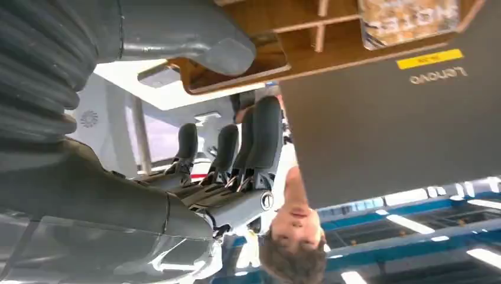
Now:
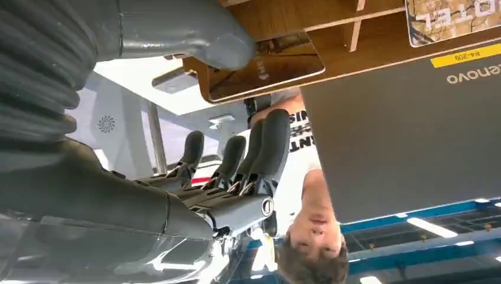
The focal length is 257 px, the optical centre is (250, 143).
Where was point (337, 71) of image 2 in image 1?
[302, 69]
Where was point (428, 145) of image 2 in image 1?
[392, 139]
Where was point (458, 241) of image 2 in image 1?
[434, 236]
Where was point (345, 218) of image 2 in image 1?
[317, 204]
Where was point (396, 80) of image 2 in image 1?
[365, 80]
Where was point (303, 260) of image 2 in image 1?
[283, 252]
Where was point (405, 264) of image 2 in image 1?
[385, 259]
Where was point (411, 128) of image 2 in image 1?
[378, 123]
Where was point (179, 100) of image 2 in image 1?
[164, 95]
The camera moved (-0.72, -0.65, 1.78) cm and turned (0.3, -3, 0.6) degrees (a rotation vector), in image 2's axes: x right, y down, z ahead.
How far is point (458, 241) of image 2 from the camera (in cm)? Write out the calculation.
Same point in image 1: (434, 236)
Lens distortion: small
Corrected for the turn = (434, 236) rotated by (-0.3, 3, -0.6) degrees = (457, 239)
Disparity in y = 239 - 241 = -2 px, too small to triangulate
Estimated depth ~ 316.2 cm
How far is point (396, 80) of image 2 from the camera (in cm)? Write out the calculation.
Same point in image 1: (365, 80)
Lens distortion: small
Corrected for the turn = (365, 80) rotated by (-0.3, 3, -0.6) degrees = (381, 79)
Disparity in x = 381 - 396 = -15 px
Pixels from centre = 381 - 250 = 131 px
Depth = (focal length * move right - pixels from centre * move ahead) / disparity = (257 * (-0.72) - 131 * 1.78) / (-15) = (-185.04 - 233.18) / (-15) = -418.22 / (-15) = 27.9 cm
